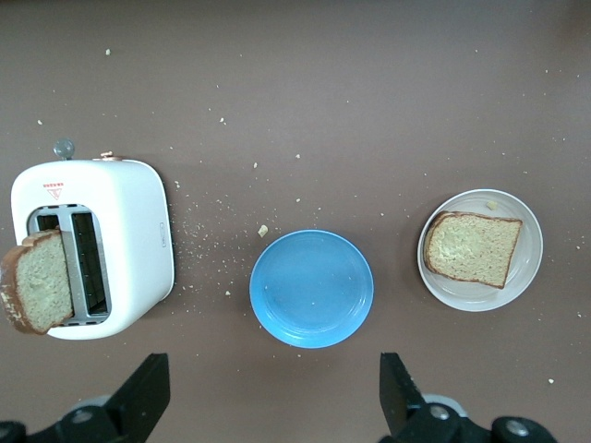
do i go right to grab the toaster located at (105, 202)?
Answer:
no
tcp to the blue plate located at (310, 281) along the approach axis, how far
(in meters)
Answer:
0.418
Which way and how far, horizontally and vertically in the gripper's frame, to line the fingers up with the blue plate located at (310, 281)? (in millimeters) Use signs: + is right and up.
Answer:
[29, -65]
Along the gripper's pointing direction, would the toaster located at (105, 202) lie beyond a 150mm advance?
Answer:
yes
